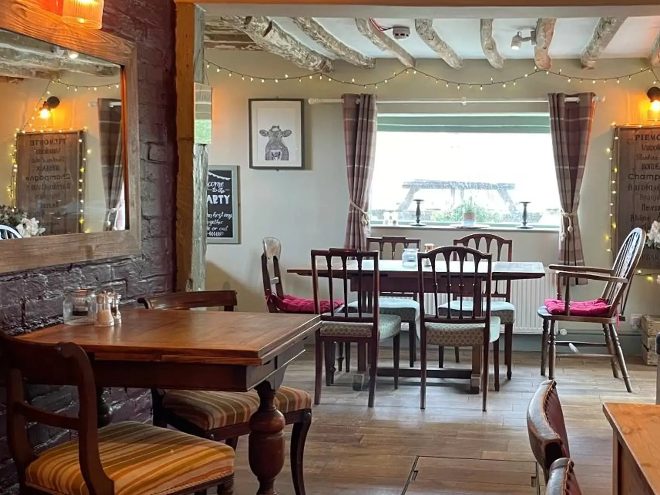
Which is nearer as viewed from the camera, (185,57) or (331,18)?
(185,57)

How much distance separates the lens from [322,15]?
12.4ft

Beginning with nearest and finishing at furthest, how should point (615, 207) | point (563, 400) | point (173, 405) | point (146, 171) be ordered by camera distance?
point (173, 405) → point (146, 171) → point (563, 400) → point (615, 207)

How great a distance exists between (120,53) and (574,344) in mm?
4135

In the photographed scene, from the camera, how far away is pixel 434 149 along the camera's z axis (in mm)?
6399

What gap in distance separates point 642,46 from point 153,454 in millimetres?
4676

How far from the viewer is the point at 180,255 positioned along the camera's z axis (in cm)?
366

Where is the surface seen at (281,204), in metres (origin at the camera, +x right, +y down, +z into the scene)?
(-0.38, -0.34, 6.42)

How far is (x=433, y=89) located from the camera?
621 cm

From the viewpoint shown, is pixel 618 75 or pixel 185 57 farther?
pixel 618 75

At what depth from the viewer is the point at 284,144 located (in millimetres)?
6375

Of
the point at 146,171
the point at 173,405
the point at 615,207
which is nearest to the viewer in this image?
the point at 173,405

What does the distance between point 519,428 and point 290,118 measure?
336 cm

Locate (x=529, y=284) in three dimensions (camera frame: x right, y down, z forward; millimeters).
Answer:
(1573, 287, 6032)

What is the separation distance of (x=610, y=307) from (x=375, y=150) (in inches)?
92.3

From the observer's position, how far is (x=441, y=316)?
4497mm

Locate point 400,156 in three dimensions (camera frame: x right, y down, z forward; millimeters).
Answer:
(586, -744, 6461)

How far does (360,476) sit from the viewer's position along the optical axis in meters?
3.32

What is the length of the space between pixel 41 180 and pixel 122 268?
0.59 metres

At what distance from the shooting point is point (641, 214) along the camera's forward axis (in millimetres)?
5830

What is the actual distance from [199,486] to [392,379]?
291cm

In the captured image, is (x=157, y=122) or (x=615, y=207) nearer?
(x=157, y=122)

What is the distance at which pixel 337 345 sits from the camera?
5.60 metres
